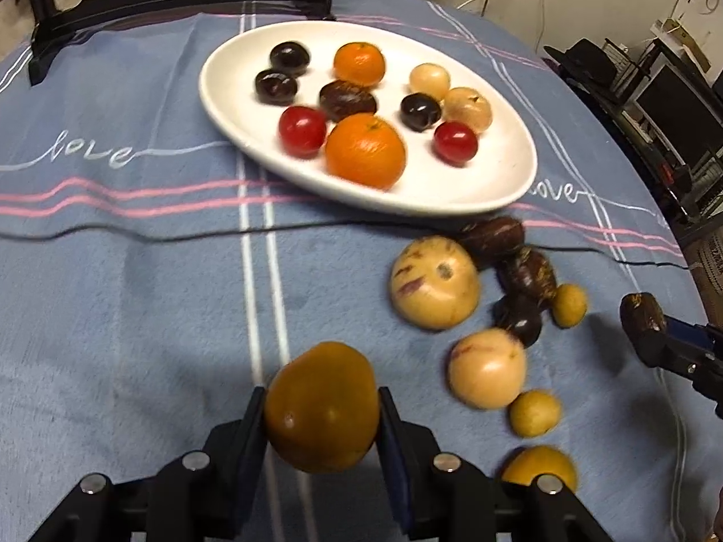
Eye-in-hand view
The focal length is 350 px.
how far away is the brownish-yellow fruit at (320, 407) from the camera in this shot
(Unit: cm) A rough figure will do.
9
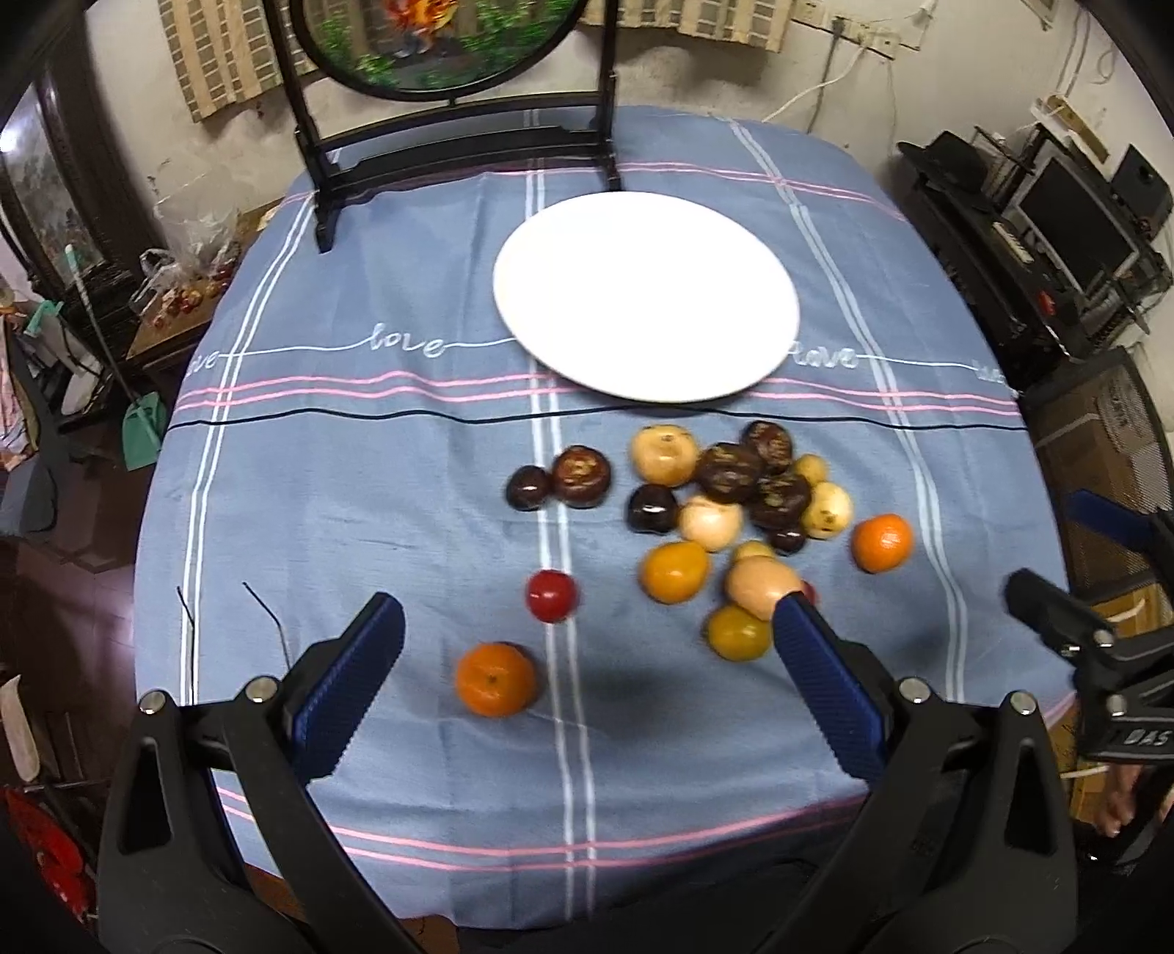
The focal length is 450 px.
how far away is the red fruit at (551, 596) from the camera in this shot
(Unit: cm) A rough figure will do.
26
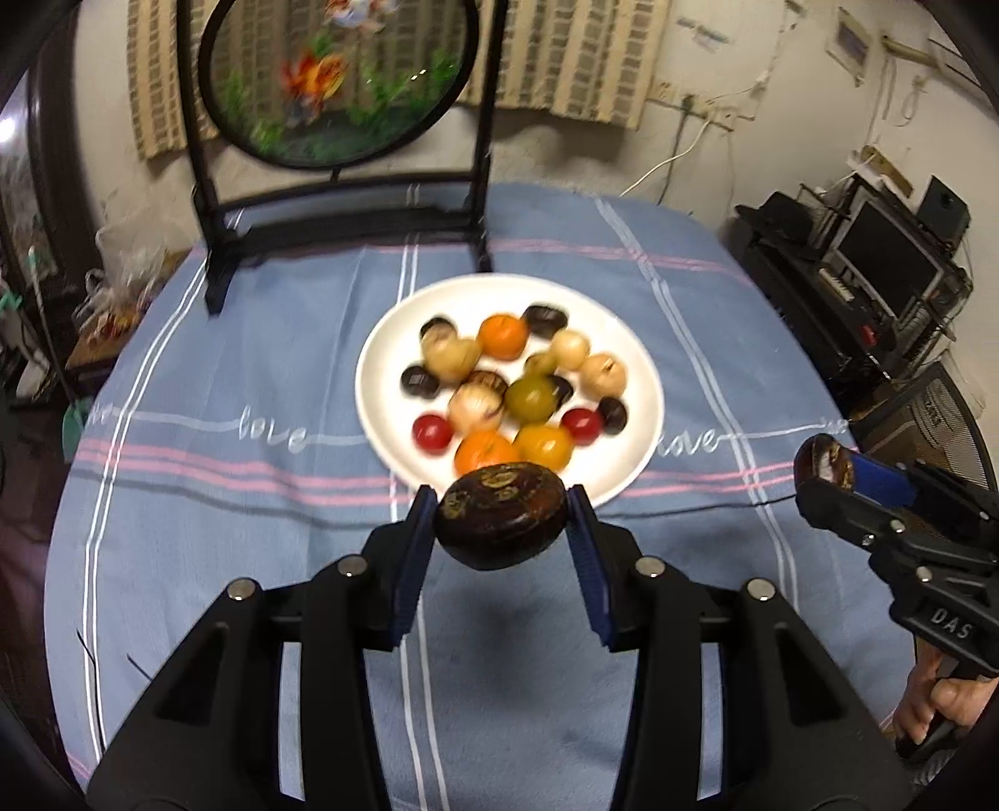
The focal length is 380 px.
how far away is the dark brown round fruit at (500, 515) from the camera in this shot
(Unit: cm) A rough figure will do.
10
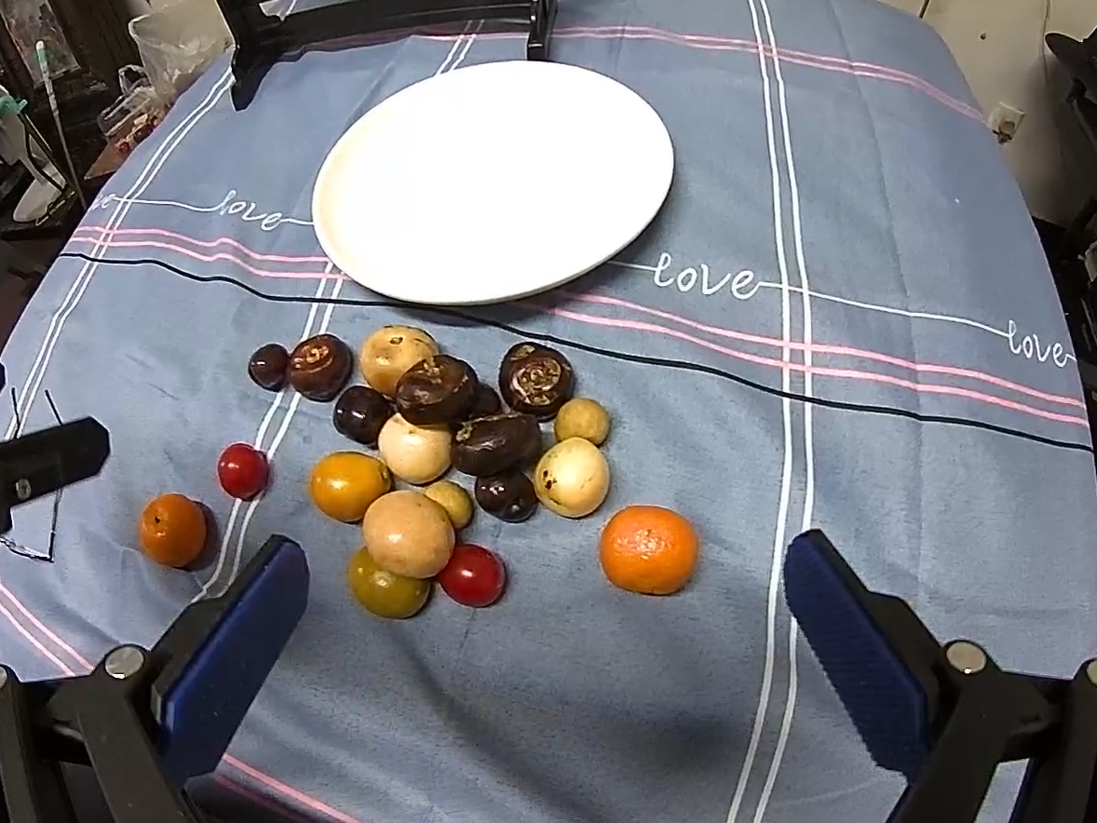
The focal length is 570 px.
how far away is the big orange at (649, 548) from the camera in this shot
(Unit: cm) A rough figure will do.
24
